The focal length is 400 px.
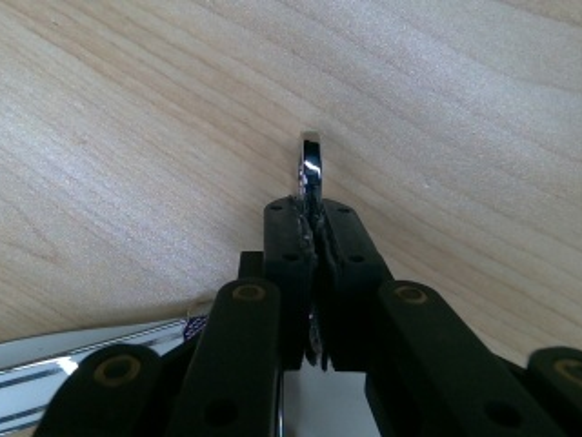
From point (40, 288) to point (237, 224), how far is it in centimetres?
5.9

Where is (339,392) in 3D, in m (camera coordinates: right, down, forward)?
(0.012, 0.043, 0.098)

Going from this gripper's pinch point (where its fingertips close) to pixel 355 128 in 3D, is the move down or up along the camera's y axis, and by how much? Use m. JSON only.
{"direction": "up", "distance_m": 0.031}

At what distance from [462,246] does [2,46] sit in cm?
13.4

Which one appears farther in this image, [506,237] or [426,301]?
[506,237]

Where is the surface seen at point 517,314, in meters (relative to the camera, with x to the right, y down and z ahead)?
(0.066, 0.028, 0.118)

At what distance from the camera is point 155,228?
107 mm

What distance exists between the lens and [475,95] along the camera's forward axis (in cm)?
10.7

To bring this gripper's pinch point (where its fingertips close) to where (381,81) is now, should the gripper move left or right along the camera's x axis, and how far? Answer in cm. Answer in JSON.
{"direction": "right", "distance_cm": 2.0}

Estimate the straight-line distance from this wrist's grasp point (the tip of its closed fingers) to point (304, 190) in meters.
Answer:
0.023

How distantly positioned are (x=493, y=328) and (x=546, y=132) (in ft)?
0.188

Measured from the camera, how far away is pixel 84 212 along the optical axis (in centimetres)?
10.5

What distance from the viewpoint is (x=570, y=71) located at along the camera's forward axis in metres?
0.108

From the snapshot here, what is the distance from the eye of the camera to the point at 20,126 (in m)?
0.101

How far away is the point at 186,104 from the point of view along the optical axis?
103mm

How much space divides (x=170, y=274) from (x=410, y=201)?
7.0 cm

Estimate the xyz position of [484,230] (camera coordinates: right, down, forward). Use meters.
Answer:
(0.054, 0.003, 0.113)

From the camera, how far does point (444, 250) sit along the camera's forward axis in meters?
0.113

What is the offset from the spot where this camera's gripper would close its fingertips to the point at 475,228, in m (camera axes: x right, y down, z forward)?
(0.048, -0.004, 0.000)

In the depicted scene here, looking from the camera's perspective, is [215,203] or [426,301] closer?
[426,301]

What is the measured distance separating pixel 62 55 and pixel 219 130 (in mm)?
44

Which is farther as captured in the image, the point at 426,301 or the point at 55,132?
the point at 55,132

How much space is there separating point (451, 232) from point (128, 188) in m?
0.090

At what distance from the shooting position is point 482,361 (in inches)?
2.27

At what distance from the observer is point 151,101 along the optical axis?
10.2 cm
